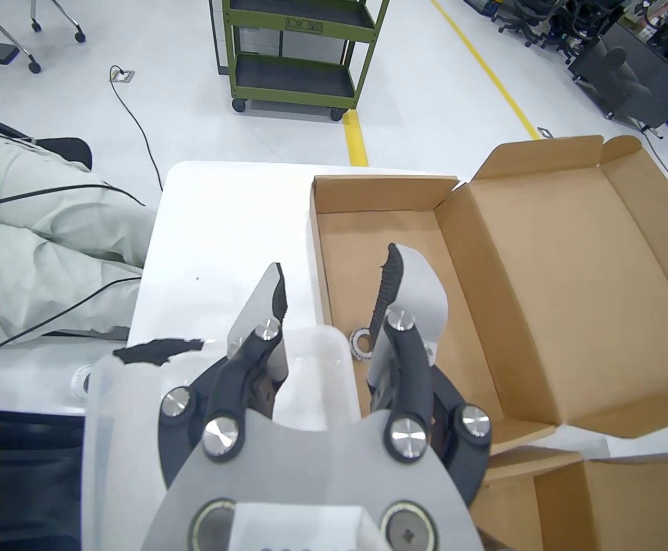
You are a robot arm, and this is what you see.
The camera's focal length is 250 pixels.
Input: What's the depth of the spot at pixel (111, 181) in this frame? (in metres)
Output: 1.007 metres.
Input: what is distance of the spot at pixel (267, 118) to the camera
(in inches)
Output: 51.0 inches.
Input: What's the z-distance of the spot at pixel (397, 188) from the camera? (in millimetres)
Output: 340 millimetres.
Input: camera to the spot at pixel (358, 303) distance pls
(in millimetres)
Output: 315 millimetres.
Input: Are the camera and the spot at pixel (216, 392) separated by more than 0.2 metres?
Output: No.
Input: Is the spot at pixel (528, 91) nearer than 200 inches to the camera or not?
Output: Yes.
